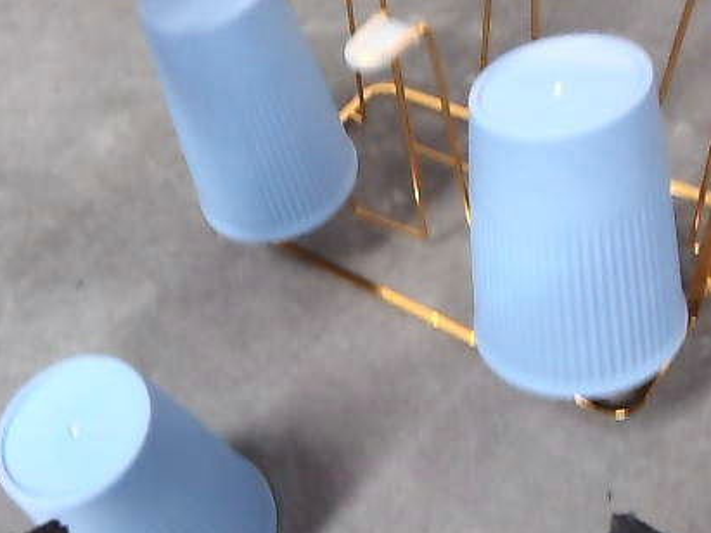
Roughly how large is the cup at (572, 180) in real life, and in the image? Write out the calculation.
Real span ≈ 12.7 cm
Opposite edges: (564, 36), (586, 395)
Span in the image = √((586 − 564)² + (395 − 36)²) = 360 px
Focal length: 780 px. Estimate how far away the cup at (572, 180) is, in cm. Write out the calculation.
Depth = focal length × real span ÷ span in the image = 780 × 12.7 ÷ 360 = 27.5 cm
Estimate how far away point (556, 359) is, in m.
0.29
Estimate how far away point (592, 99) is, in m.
0.24
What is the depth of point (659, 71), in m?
0.44
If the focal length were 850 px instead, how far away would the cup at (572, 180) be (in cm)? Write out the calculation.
Depth = focal length × real span ÷ span in the image = 850 × 12.7 ÷ 360 = 30.0 cm
